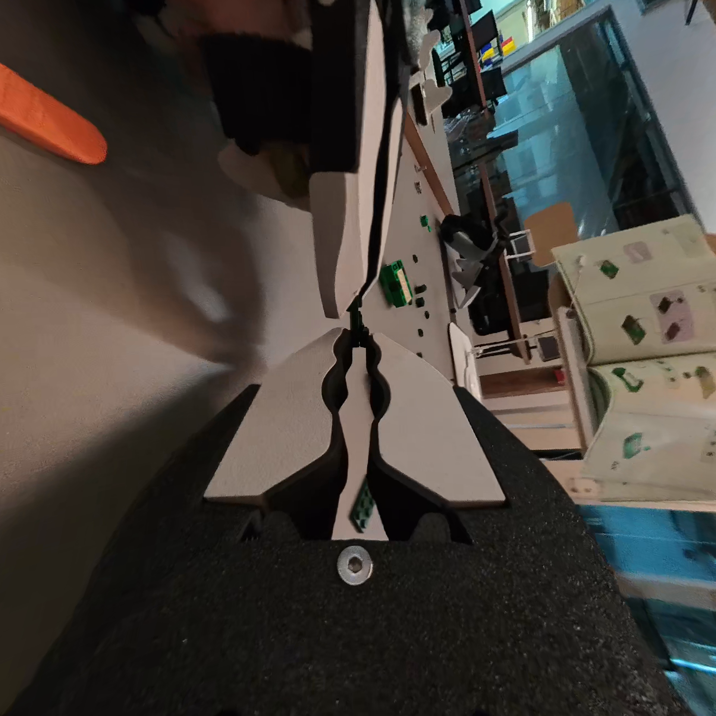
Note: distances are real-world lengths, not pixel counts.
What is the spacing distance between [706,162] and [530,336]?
97.71 inches

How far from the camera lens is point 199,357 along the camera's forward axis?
119 mm

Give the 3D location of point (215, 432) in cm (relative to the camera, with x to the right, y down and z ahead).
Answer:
(-3.7, 1.9, 7.8)

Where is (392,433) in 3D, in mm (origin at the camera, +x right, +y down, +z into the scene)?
(9, 20, 79)

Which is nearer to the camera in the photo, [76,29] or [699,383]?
[76,29]

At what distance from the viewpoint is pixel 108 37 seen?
0.368 ft

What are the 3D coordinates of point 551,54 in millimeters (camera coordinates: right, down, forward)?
(2695, -4233, 4187)

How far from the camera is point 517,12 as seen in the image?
14.909 ft

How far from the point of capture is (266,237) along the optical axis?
16.5 cm

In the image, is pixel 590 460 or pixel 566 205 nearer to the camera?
pixel 590 460

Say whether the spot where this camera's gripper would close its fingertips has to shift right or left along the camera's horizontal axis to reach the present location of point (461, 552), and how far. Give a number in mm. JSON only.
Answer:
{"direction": "right", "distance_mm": 17}

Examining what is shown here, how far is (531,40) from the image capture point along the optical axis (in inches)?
175.76

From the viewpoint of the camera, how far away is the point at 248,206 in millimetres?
158

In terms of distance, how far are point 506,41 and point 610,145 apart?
8.528 ft

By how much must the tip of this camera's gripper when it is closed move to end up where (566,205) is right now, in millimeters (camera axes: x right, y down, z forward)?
(1193, -863, 1578)

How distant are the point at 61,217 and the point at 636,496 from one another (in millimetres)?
617

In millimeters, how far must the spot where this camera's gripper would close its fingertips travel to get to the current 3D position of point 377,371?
46

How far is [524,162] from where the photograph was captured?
413.4 centimetres

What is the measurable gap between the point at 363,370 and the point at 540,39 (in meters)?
6.51

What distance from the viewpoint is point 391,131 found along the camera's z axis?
0.12 metres

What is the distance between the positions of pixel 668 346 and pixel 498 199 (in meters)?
4.75

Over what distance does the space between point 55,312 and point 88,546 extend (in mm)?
65

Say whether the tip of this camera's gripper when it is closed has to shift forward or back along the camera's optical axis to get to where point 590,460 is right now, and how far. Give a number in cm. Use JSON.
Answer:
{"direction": "forward", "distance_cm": 25.7}

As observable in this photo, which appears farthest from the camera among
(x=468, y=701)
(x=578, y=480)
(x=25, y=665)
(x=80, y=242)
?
(x=578, y=480)

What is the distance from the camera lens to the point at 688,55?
3.27m

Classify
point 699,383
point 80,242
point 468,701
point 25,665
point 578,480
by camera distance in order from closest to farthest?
1. point 468,701
2. point 25,665
3. point 80,242
4. point 699,383
5. point 578,480

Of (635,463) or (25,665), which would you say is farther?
(635,463)
